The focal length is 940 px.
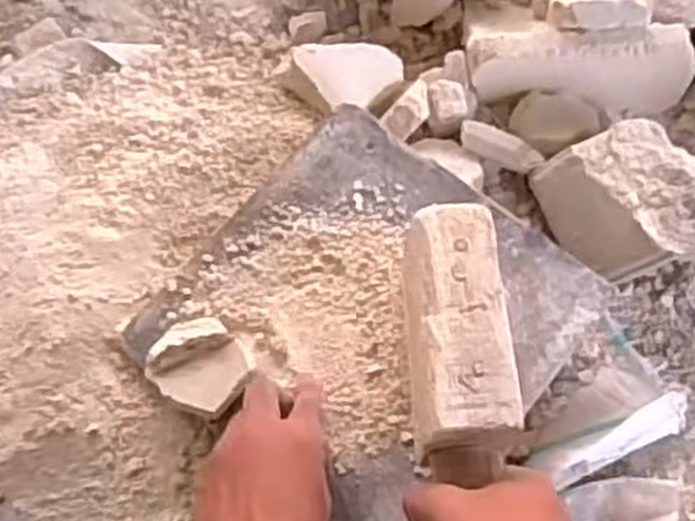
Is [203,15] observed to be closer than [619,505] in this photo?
No

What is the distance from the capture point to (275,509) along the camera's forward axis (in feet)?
1.654

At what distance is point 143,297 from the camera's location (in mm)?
648

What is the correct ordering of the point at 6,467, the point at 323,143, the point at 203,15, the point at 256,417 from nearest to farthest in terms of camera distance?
the point at 256,417, the point at 6,467, the point at 323,143, the point at 203,15

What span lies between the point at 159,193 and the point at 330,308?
0.151 m

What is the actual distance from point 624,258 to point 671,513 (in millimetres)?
177

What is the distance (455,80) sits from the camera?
0.730 meters

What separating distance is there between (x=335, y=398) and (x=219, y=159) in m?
0.200

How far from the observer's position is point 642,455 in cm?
67.5

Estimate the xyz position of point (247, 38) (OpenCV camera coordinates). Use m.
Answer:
(-0.083, -0.184, 0.777)

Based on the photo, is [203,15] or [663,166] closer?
[663,166]

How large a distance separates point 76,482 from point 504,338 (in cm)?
29.7

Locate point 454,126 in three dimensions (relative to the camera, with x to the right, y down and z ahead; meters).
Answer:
(0.083, -0.104, 0.726)

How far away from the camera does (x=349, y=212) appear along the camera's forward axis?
2.184ft

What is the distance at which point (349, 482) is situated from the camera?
60.6 cm

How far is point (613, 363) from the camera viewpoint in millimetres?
697

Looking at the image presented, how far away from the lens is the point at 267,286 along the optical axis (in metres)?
0.648

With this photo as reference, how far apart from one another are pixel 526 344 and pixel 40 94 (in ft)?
1.365

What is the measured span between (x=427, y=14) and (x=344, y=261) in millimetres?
256

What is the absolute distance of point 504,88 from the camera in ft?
2.407

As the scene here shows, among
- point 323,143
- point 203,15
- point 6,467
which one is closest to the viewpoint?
point 6,467

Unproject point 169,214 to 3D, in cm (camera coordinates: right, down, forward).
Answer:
(-12.7, -3.3, 67.4)

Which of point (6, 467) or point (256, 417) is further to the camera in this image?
point (6, 467)
